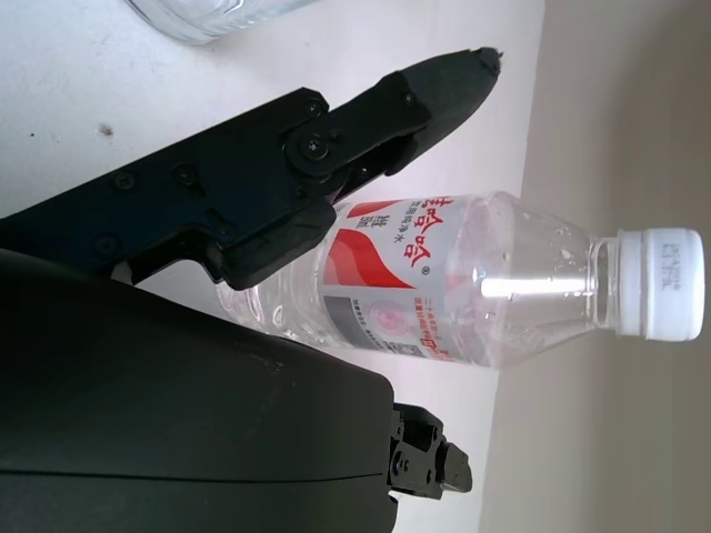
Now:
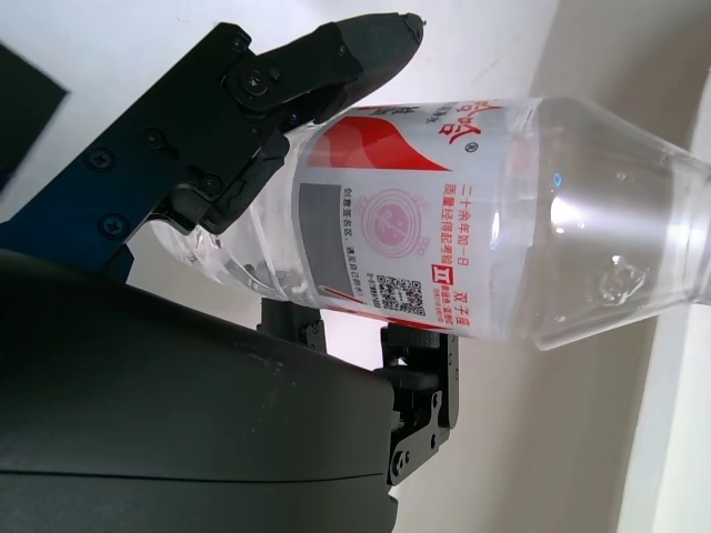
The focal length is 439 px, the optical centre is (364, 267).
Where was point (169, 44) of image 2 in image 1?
[20, 167]
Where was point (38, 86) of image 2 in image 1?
out of view
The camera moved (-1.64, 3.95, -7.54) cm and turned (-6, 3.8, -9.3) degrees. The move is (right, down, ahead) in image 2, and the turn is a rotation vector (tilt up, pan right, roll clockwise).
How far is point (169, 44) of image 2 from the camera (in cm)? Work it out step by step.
Match in image 1: (20, 167)
Lens distortion: small
Corrected for the turn = (20, 167) rotated by (6, -3.8, 9.3) degrees = (-17, 47)
Disparity in x = -17 - 169 = -186 px
Pixels from centre = -17 - 364 = -381 px
Depth = (focal length * move right - pixels from centre * move ahead) / disparity = (439 * (-1.64) - (-381) * (-7.54)) / (-186) = (-719.96 - 2872.74) / (-186) = -3592.7 / (-186) = 19.3 cm
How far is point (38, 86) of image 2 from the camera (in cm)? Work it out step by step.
Match in image 1: out of view, so can't triangulate
Depth ~ 15.6 cm
